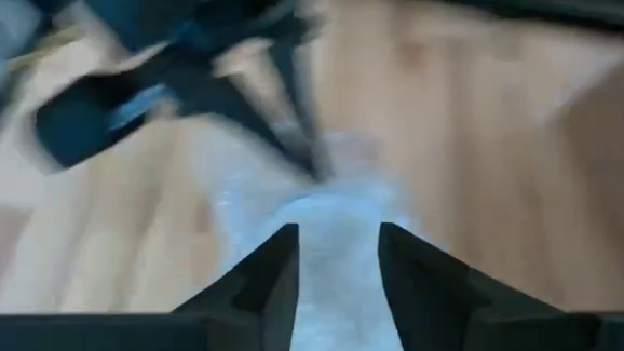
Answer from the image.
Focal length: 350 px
Operator: What's the range from the camera to the spot at pixel (605, 82)?
Robot: ~30.2 centimetres
Operator: Give me the depth of the spot at pixel (151, 84).
Robot: ~15.4 centimetres
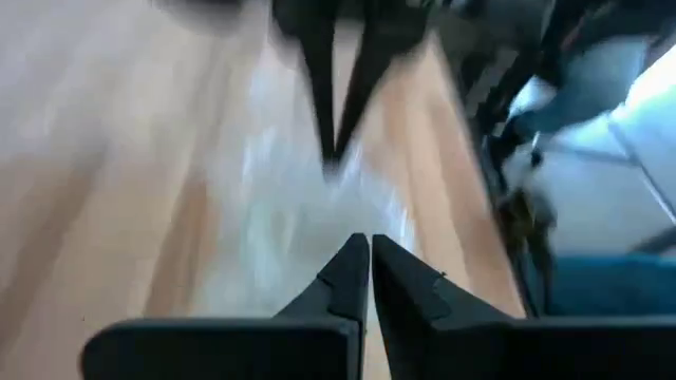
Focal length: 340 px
Operator: What's the range from the camera to the spot at pixel (360, 303)?
Robot: ~6.4 centimetres
Operator: Give me the depth of the spot at pixel (222, 113).
Robot: ~36.0 centimetres
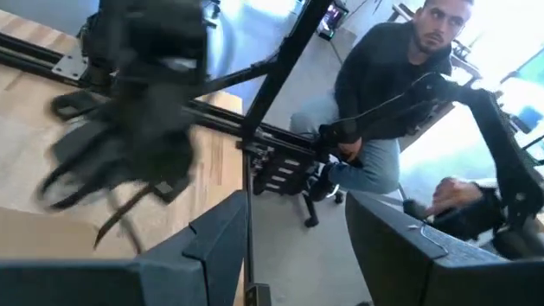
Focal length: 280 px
Operator: What's the range from the camera to the spot at pixel (138, 217)?
Robot: ~49.7 centimetres
Operator: Give me the depth of the spot at pixel (22, 22).
Robot: ~67.2 centimetres
